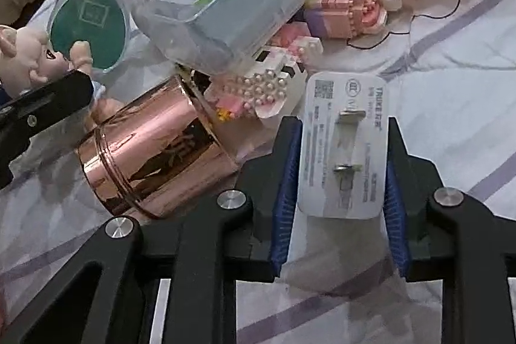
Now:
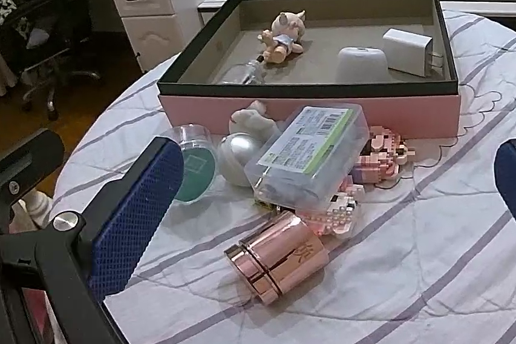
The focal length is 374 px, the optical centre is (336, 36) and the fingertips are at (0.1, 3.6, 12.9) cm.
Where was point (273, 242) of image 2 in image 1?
[139, 129]
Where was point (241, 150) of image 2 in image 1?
out of view
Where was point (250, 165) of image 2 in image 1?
[146, 3]
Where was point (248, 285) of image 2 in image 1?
[102, 200]
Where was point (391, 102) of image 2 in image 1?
out of view
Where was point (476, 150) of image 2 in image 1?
[515, 0]
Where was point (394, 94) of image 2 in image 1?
out of view
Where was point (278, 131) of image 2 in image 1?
out of view
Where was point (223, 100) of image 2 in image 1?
out of view
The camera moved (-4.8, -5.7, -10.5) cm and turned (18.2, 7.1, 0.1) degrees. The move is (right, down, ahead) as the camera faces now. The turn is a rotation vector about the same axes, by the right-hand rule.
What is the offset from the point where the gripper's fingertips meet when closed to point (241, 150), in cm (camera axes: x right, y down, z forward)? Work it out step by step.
Match in image 1: out of view, so can't triangulate
Depth by eye ≈ 27.9 cm
Right of the camera ≈ -7.5 cm
Down from the camera ≈ 9.0 cm
Offset = (right, down, depth) - fingertips = (-7.5, 9.0, 27.9) - (0.1, 3.6, 12.9) = (-7.6, 5.4, 15.0) cm
If I closed now, would that point be between the fingertips? no
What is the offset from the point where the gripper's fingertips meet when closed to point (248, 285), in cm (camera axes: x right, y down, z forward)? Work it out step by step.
Match in image 1: (102, 200)
Lens distortion: too large to triangulate
Depth by eye ≈ 18.4 cm
Right of the camera ≈ -5.3 cm
Down from the camera ≈ 15.0 cm
Offset = (right, down, depth) - fingertips = (-5.3, 15.0, 18.4) - (0.1, 3.6, 12.9) = (-5.4, 11.4, 5.5) cm
If I closed now, would that point be between the fingertips? no
